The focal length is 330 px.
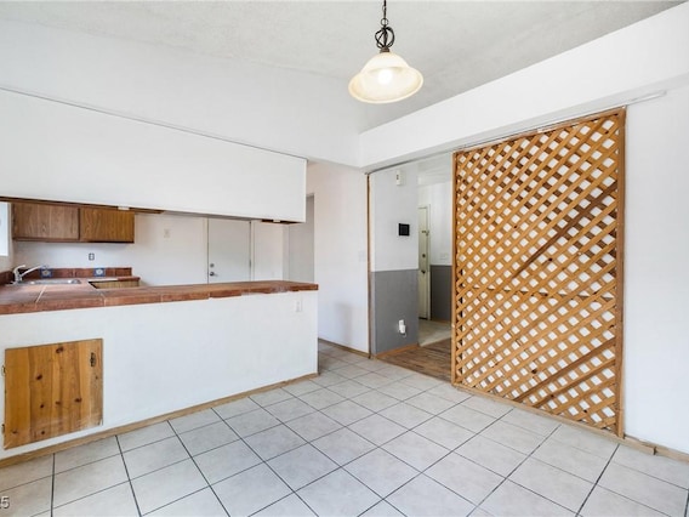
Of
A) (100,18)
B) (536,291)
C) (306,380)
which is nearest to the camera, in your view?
(100,18)

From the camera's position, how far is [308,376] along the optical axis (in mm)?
3096

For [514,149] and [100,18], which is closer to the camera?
[100,18]

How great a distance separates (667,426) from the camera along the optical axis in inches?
80.7

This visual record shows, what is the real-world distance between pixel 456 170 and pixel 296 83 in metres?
1.68

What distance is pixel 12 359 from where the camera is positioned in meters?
1.74

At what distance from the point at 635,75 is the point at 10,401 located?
12.9ft

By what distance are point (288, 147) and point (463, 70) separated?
72.8 inches

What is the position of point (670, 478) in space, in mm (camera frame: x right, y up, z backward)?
(1701, -1155, -1825)

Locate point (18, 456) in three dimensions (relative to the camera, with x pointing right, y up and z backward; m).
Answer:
(-1.81, -1.10, -1.75)

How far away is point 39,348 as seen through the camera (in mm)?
1809

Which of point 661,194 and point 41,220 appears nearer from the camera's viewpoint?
point 661,194

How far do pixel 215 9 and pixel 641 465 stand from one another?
374 cm

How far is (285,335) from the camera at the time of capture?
2942 millimetres

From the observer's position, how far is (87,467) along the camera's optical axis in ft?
5.67

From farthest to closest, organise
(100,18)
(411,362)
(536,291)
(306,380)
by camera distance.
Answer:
(411,362) > (306,380) > (536,291) > (100,18)

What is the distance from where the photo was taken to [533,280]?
2.60 metres

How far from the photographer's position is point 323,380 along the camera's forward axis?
307cm

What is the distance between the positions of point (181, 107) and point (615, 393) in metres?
3.54

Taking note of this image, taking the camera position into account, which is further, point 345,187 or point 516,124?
point 345,187

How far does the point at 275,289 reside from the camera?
284 cm

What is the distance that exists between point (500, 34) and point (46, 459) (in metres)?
4.17

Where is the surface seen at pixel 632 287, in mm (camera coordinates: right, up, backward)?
(1798, -180, -2171)
